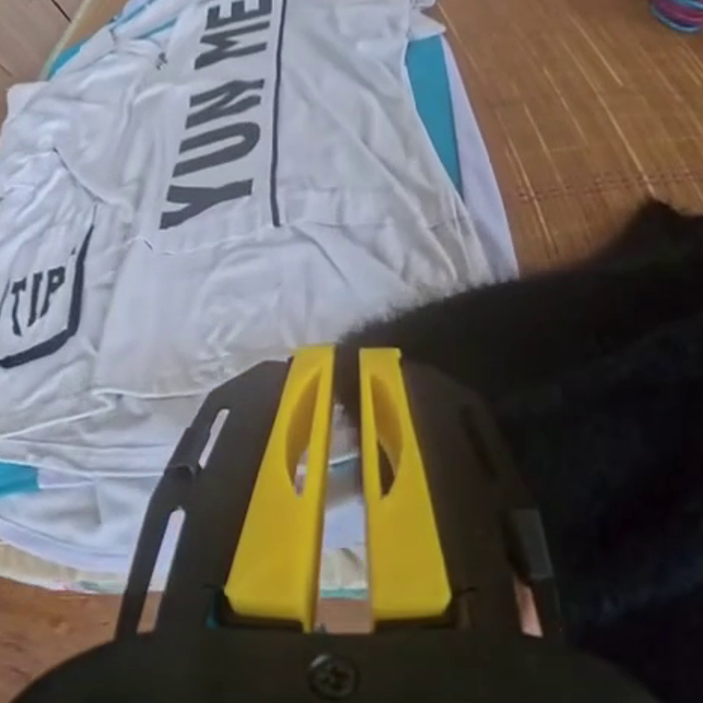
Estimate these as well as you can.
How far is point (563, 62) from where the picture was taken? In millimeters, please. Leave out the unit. 302
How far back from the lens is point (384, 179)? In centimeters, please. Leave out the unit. 29.4
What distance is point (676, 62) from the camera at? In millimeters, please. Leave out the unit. 282
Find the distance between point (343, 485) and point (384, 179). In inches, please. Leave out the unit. 8.3
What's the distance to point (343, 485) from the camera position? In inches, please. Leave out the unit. 9.4
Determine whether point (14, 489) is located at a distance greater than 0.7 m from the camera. no
